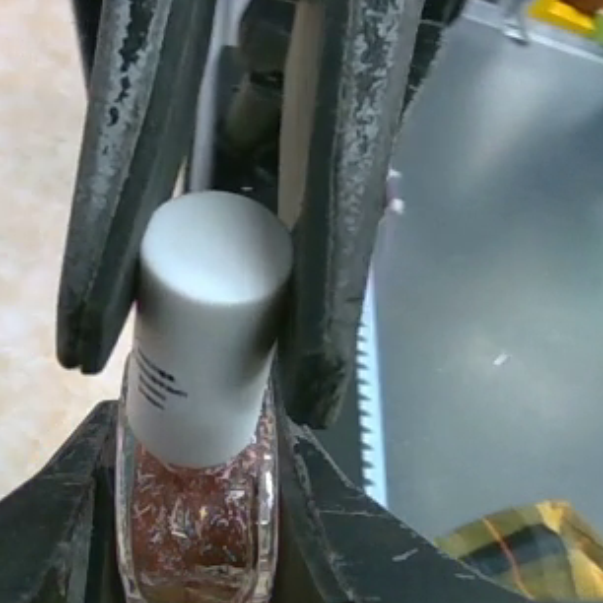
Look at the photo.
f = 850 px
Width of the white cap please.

14 mm

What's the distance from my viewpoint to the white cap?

83 mm

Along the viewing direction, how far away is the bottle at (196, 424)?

97 mm

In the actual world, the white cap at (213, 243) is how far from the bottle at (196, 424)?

24 mm

